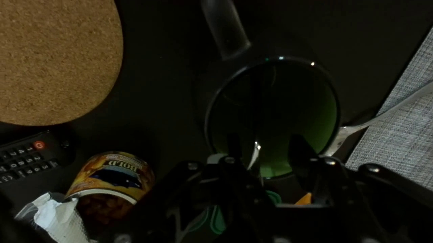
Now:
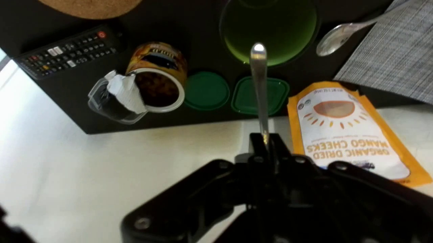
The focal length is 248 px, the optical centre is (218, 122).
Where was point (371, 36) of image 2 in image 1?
[366, 140]
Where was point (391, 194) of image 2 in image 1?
on the gripper
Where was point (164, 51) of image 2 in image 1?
[125, 163]
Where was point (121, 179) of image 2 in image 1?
out of view
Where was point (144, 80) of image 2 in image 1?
[93, 202]
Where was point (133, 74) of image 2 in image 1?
[75, 198]
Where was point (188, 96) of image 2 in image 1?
hidden
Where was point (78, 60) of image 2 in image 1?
[1, 178]
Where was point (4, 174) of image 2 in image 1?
out of view
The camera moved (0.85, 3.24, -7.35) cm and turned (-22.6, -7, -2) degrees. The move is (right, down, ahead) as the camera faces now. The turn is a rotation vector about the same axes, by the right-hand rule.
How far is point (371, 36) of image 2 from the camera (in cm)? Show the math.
Match in image 1: (366, 140)
Lens distortion: small
Without the rotation = (366, 140) rotated by (22.6, 7, 2) degrees = (421, 43)
Disparity in x = 421 - 371 = 50 px
Pixels from centre = 421 - 218 = 203 px
Depth = (focal length * move right - pixels from centre * move ahead) / disparity = (248 * 0.85 - 203 * (-7.35)) / 50 = (210.8 - (-1492.05)) / 50 = 1702.85 / 50 = 34.1 cm
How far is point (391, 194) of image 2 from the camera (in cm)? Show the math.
Match in image 1: it moves with the camera, so can't triangulate
Estimated depth: about 10.0 cm
